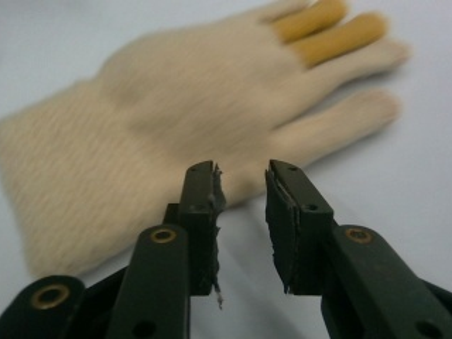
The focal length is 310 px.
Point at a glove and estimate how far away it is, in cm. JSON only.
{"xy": [199, 95], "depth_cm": 14.0}
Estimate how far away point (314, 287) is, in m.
0.076
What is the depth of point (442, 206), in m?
0.124
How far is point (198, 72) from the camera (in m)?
0.144
